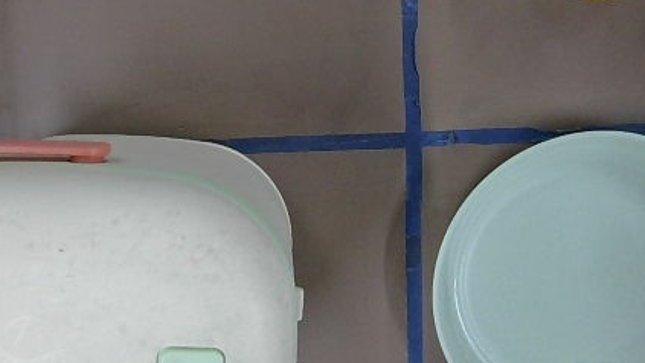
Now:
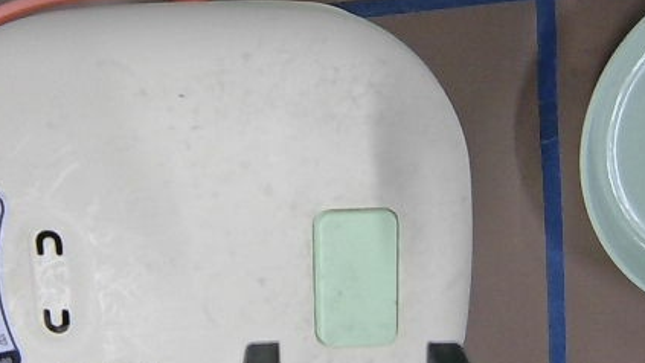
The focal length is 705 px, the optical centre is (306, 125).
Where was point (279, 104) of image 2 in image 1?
[137, 262]
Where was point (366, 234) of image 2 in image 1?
out of view
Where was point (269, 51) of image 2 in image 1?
[133, 219]
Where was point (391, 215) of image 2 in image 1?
[219, 354]
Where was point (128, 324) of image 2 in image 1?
out of view
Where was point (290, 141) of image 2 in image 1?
[143, 291]
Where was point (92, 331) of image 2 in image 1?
out of view
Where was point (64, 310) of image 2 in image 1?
out of view
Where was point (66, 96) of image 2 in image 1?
out of view
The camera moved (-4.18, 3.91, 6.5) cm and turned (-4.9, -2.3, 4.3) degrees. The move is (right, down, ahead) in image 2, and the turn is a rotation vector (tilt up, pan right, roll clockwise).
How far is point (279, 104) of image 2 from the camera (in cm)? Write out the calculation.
Match in image 1: (137, 262)
Lens distortion: small
Without the rotation = (137, 262) rotated by (4.9, 2.3, -4.3) degrees = (177, 210)
Parallax in y = 210 - 104 = 106 px
Pixels from centre = 210 - 125 = 85 px
Depth = (focal length × move down - pixels from centre × move ahead) / parallax = (705 × 3.91 - 85 × 6.5) / 106 = (2756.55 - 552.5) / 106 = 2204.05 / 106 = 20.8 cm
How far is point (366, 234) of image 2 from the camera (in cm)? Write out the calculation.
Match in image 1: out of view, so can't triangulate
Depth by eye ≈ 21.2 cm
